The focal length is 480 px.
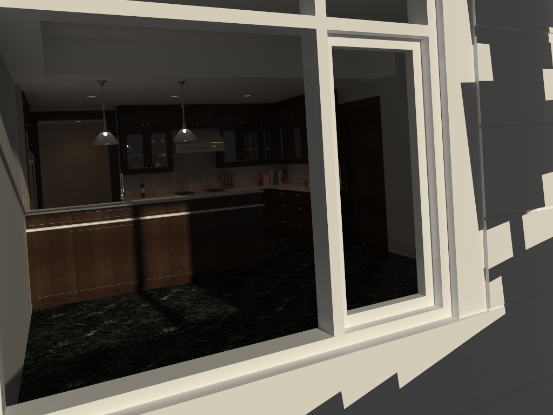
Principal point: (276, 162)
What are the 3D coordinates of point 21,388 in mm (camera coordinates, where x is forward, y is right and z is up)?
(3445, -1844, -1631)

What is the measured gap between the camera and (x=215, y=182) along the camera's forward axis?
31.4ft

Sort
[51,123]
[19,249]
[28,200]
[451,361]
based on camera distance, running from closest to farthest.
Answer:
[451,361]
[19,249]
[28,200]
[51,123]

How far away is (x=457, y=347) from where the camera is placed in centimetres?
266

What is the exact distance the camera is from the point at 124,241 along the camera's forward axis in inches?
223

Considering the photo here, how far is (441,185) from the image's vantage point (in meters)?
2.72

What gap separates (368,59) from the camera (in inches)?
278

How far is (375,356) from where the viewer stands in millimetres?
2404

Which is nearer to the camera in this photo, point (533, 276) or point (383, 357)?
point (383, 357)

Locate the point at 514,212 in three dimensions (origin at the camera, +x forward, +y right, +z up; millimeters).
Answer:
(2908, 1451, -306)

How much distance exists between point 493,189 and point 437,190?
0.38 m

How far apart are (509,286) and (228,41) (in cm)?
431

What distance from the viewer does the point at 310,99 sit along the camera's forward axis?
8.05 ft

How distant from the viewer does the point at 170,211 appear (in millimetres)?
5897

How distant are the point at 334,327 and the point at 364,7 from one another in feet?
11.4

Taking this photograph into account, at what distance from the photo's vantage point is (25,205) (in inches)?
210

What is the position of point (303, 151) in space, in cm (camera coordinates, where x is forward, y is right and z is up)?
(872, 50, 20)

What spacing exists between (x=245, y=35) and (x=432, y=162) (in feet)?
11.7

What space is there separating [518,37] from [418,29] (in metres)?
0.76

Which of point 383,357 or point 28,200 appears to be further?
point 28,200

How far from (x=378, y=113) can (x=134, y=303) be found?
4.26 meters

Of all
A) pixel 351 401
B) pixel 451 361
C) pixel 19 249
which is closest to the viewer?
pixel 351 401

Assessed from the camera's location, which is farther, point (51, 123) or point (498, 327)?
point (51, 123)
